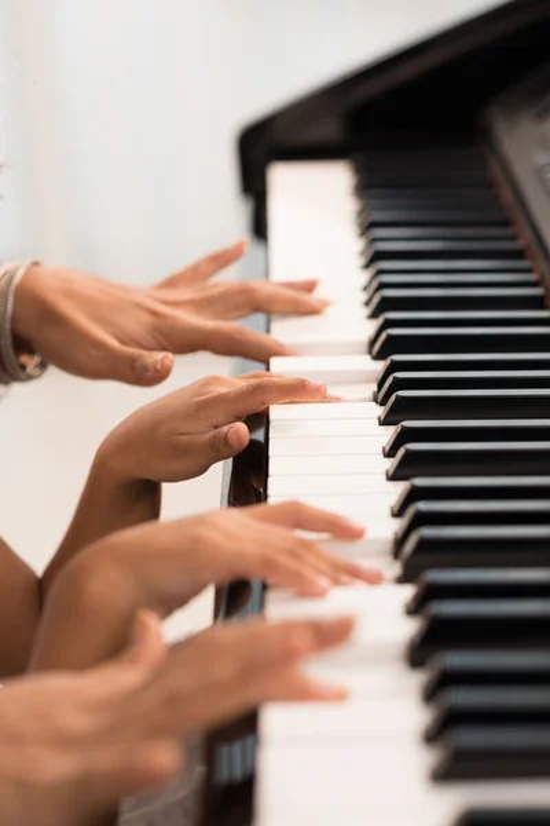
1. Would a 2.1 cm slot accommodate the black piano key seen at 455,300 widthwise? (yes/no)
yes
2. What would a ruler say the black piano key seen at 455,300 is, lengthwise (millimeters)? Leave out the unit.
87
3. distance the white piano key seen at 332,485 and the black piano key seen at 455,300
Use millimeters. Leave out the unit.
174
